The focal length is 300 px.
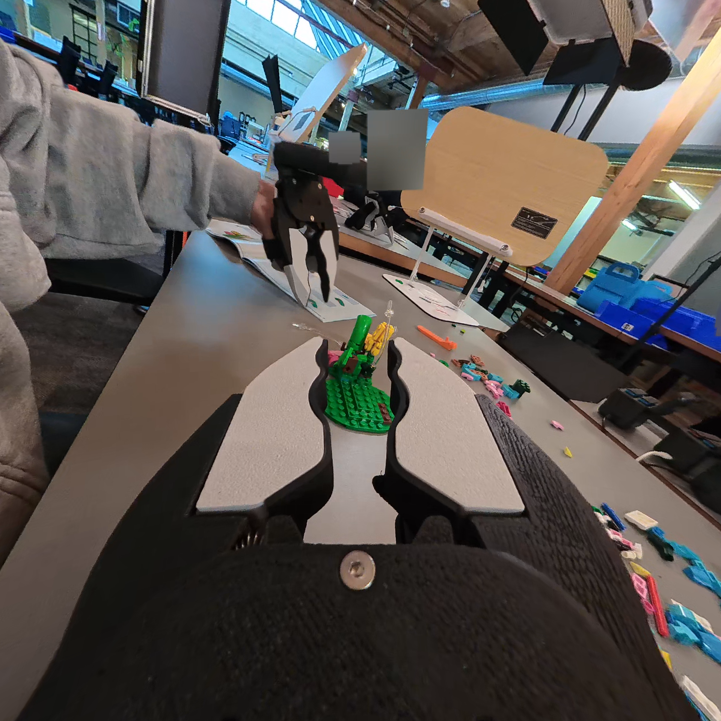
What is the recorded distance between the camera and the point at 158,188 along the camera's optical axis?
1.095 ft

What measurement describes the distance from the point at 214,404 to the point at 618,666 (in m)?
0.220

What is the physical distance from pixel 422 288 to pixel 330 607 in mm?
763

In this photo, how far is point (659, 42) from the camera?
203.4 cm

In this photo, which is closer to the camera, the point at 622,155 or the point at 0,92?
the point at 0,92

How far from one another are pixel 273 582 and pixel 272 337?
0.284 m

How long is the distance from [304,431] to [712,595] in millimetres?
375

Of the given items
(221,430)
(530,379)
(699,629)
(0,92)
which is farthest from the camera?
(530,379)

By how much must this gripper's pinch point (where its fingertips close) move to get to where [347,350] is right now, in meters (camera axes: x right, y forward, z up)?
(-0.011, 0.136, 0.001)

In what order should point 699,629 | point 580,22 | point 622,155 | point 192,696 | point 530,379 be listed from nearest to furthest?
point 192,696 → point 699,629 → point 530,379 → point 580,22 → point 622,155

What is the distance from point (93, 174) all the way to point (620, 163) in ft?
17.825

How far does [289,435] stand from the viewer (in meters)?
0.080

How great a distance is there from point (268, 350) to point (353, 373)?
3.38 inches

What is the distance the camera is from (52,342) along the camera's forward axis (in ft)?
3.612

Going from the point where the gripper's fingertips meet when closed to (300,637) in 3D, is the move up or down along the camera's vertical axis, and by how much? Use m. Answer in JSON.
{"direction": "down", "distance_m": 0.047}

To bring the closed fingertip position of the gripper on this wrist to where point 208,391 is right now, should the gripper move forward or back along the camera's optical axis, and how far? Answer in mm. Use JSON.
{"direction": "forward", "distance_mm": 77}

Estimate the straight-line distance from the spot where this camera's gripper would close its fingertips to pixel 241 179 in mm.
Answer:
330

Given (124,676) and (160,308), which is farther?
(160,308)

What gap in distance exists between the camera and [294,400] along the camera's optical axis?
0.299ft

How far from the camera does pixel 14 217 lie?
0.704 feet

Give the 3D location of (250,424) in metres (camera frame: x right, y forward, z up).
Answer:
(-0.030, 0.083, -0.018)

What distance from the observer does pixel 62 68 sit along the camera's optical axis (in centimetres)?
296.9

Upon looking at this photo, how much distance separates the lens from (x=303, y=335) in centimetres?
34.5

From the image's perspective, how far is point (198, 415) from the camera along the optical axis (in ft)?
0.653

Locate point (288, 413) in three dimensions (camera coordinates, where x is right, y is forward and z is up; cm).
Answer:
(-2.1, 8.7, -1.5)

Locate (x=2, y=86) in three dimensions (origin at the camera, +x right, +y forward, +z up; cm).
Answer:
(-27.6, 23.3, 21.1)

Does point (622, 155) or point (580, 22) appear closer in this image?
point (580, 22)
